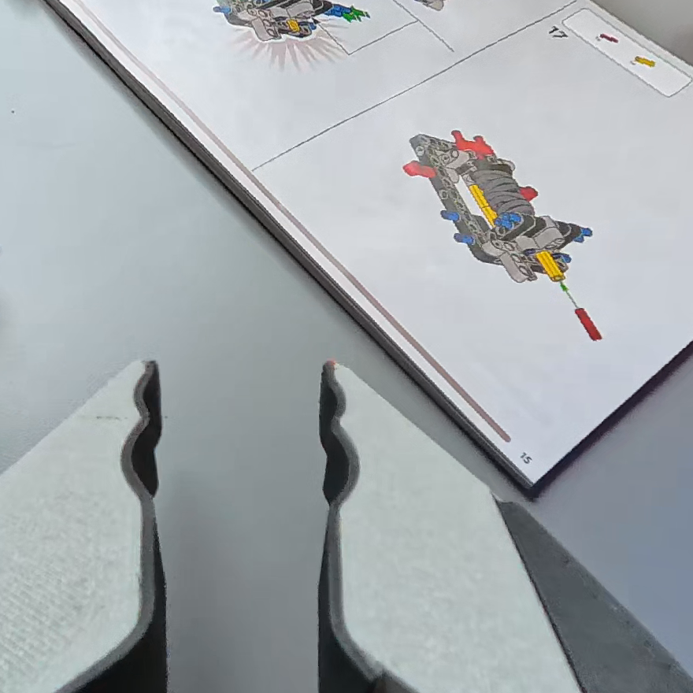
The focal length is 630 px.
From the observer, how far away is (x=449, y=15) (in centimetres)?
29.1

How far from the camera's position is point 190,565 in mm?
152

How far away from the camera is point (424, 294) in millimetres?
211

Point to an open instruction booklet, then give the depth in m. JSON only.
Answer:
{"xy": [550, 131], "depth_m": 0.267}

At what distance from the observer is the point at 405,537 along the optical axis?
87mm

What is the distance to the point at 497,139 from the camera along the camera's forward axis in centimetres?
25.9

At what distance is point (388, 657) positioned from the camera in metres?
0.068

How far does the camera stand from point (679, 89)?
0.295 meters

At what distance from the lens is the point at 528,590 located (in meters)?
0.081
